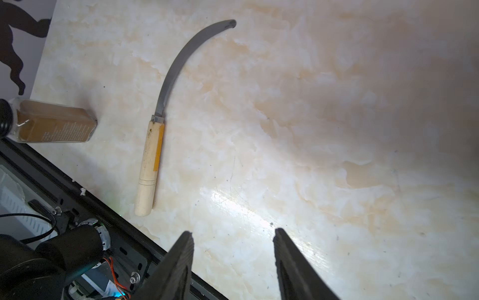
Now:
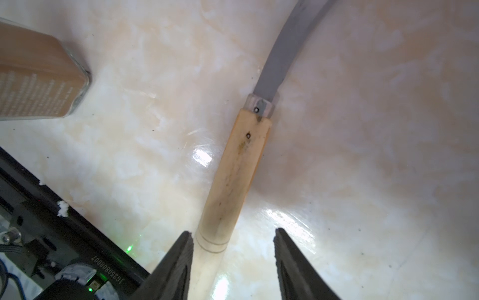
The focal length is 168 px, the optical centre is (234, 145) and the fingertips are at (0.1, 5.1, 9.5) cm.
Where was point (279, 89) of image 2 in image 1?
[166, 111]
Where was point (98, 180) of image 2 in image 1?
[100, 171]
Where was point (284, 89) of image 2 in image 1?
[169, 110]
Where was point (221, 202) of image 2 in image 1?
[144, 159]
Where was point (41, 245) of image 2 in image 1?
[71, 213]
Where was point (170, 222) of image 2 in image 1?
[133, 185]
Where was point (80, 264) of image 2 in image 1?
[90, 218]
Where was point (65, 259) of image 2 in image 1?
[83, 218]
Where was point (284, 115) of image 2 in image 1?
[171, 121]
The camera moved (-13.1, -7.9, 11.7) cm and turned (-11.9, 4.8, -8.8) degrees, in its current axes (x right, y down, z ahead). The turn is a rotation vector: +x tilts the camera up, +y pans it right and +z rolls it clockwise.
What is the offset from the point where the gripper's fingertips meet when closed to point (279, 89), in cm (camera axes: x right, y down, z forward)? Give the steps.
Match in image 1: (166, 111)
Lens distortion: small
Without the rotation = (166, 111) rotated by (11.9, -4.8, 8.8) degrees = (153, 58)
Parallax in x = 153 - 279 = -126 px
Pixels from centre = 153 - 234 = -81 px
Depth = (focal length × move right - pixels from centre × move ahead) / parallax = (168 × (-13.1) - (-81) × 11.7) / (-126) = (-2200.8 - (-947.7)) / (-126) = -1253.1 / (-126) = 9.9 cm
Right of the camera ≈ 2.7 cm
Down from the camera ≈ -3.1 cm
Offset = (right, down, depth) - fingertips = (2.7, -3.1, 9.9) - (0.1, 5.1, 9.5) = (2.6, -8.2, 0.4) cm
Between the fingers? no
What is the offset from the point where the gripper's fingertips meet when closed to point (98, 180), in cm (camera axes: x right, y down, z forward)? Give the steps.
Match in image 1: (100, 171)
Lens distortion: small
Without the rotation = (100, 171) rotated by (11.9, -4.8, 8.8) degrees = (75, 113)
Parallax in y = 113 - 180 = -67 px
Pixels from centre = 113 - 145 = -32 px
Depth = (focal length × move down - pixels from centre × move ahead) / parallax = (168 × (-7.9) - (-32) × 11.7) / (-67) = (-1327.2 - (-374.4)) / (-67) = -952.8 / (-67) = 14.2 cm
Right of the camera ≈ -11.5 cm
Down from the camera ≈ 2.7 cm
Offset = (right, down, depth) - fingertips = (-11.5, 2.7, 14.2) - (0.1, 5.1, 9.5) = (-11.6, -2.4, 4.7) cm
Between the fingers? no
